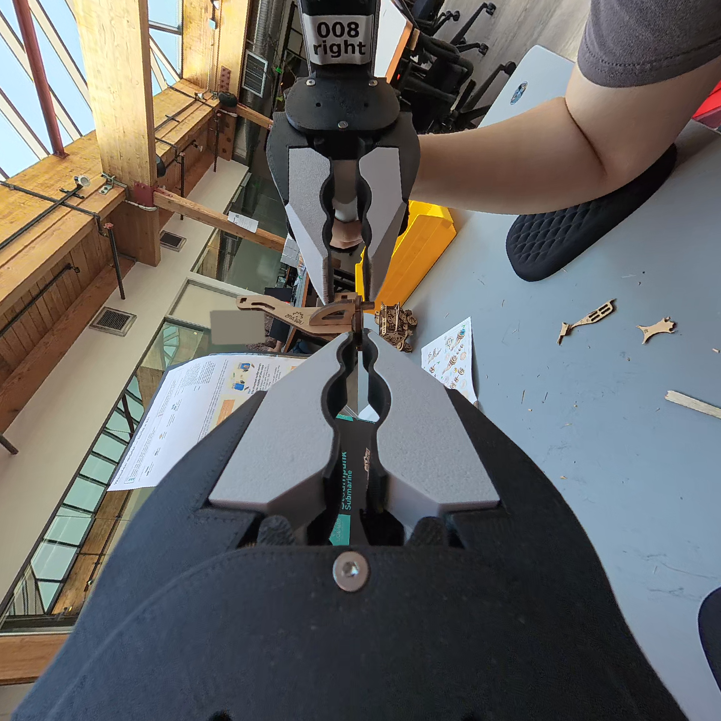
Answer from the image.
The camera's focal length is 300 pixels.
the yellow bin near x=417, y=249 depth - 647 millimeters.
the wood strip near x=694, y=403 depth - 240 millimeters.
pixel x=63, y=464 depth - 3236 millimeters.
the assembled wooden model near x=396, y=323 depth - 654 millimeters.
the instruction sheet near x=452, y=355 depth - 534 millimeters.
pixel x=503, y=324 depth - 450 millimeters.
